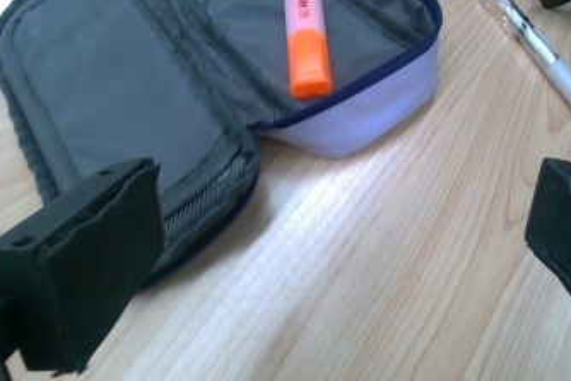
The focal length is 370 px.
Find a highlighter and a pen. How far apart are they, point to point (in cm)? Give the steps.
Highlighter: at (305, 29), depth ≈ 22.5 cm
Pen: at (549, 55), depth ≈ 22.9 cm
Difference in the image plane ≈ 15.2 cm
Depth difference = 22.9 - 22.5 = 0.4 cm
Straight-line distance = √(difference in the image plane² + depth difference²) = √(15.2² + 0.4²) = 15.2 cm
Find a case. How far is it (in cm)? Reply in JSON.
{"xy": [130, 81], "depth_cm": 19.8}
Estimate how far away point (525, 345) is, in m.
0.159
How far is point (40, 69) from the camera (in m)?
0.213
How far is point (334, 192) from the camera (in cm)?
19.6
